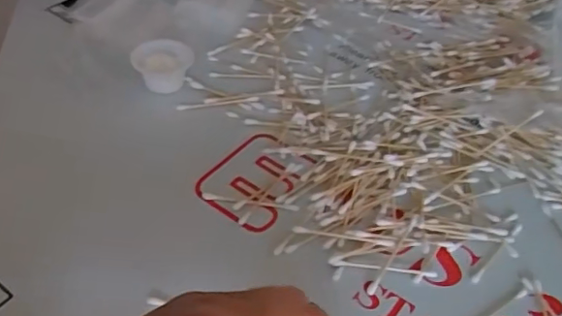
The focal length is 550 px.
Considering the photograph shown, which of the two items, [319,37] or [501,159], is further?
[319,37]

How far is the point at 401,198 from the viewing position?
42.1 cm

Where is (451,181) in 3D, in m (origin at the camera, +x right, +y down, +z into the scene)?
(0.135, 0.019, 0.438)

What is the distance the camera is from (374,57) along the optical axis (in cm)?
55.6

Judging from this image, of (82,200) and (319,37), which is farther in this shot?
(319,37)

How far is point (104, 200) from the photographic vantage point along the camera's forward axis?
1.358 ft

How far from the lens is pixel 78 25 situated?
1.793 feet

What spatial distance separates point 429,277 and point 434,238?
0.033 metres

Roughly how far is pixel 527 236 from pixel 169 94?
31.7 cm

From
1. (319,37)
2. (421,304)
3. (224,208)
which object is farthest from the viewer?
(319,37)

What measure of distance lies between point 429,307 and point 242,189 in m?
0.159

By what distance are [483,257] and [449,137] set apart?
4.71 inches

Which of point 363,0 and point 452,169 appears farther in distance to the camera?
point 363,0

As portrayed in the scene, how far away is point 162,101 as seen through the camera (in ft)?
1.596

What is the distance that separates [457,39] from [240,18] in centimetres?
23.5

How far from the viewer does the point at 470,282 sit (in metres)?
0.381

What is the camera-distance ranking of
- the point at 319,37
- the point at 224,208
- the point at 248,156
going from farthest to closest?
the point at 319,37, the point at 248,156, the point at 224,208

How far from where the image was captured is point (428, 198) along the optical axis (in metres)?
0.420

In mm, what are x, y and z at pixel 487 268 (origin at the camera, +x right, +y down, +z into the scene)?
(146, 78, 388)

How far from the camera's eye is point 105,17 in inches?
22.04

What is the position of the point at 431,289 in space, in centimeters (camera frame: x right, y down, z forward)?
(10.3, 9.0, 37.6)

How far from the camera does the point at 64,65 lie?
0.503 m

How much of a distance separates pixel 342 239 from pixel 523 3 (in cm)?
39.6
